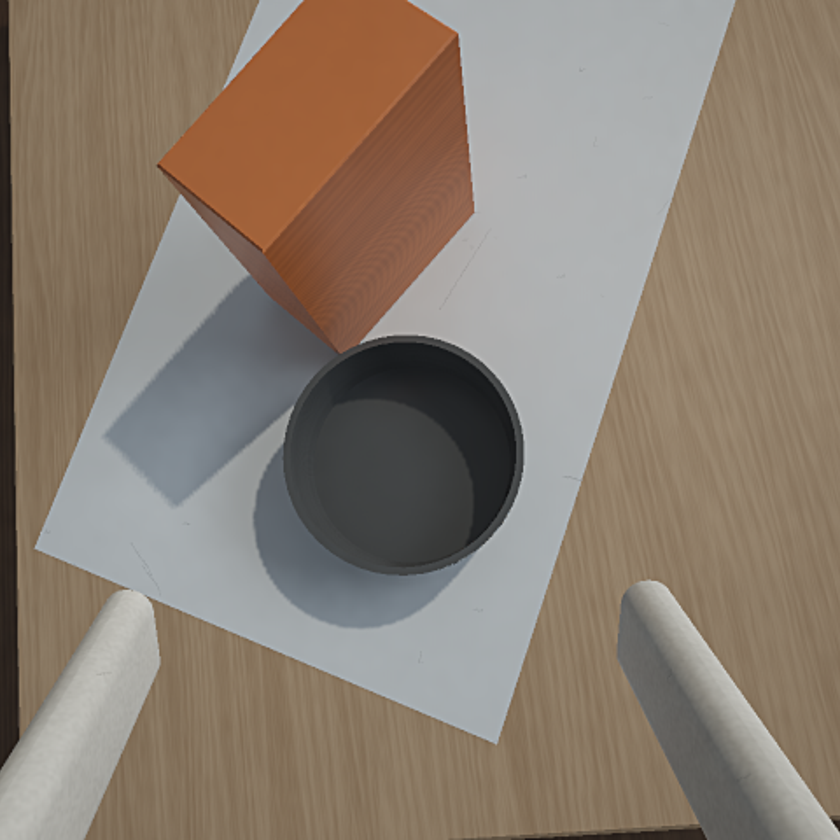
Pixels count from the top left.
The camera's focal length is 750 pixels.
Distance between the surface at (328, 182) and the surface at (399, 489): 13.7cm
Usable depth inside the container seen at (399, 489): 2.9cm
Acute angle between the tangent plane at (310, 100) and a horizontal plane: 0 degrees
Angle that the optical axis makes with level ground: 77 degrees
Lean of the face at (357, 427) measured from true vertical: 90 degrees
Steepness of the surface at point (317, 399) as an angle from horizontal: 86 degrees
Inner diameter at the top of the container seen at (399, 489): 8.8cm
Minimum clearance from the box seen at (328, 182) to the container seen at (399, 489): 1.0cm
